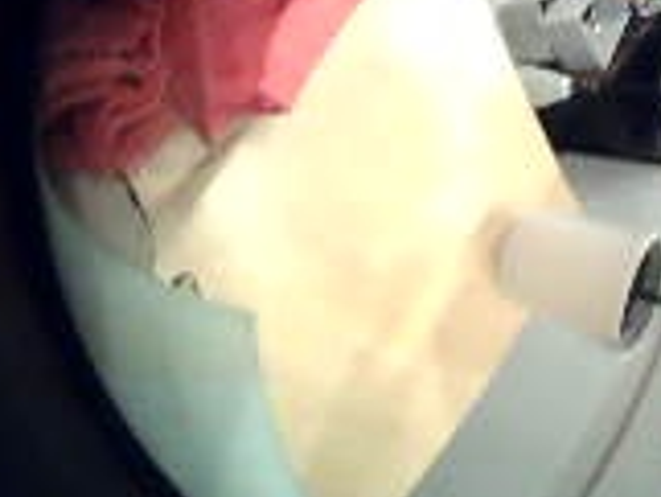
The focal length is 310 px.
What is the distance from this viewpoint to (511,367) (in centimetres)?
93.5

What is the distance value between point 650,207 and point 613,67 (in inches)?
24.17

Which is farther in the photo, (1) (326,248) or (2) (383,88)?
(1) (326,248)

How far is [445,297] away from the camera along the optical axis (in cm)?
44.3

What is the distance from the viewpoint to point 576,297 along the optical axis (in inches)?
12.25

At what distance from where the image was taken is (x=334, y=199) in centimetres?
35.6

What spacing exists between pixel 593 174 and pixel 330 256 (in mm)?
1241

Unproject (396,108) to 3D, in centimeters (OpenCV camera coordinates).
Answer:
(6.0, -14.6, 33.0)

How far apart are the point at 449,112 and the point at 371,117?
0.099 meters

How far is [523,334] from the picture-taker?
94.0 cm

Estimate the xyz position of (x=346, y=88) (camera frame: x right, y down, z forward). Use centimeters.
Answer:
(0.4, -15.1, 31.3)

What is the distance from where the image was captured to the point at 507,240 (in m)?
0.429

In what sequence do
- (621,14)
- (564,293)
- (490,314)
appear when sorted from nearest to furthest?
(564,293), (490,314), (621,14)

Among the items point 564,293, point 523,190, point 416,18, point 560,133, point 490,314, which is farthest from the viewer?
point 560,133

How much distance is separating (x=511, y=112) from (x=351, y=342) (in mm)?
369

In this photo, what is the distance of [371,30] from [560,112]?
1.260 m

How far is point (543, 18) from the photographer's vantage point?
773mm

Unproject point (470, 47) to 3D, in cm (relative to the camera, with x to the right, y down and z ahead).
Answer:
(14.1, -24.0, 31.2)

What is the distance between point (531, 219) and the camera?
40.9 cm

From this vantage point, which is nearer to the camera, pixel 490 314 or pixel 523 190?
pixel 523 190

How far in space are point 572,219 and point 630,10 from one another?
4.544 feet

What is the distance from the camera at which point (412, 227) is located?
0.390 m
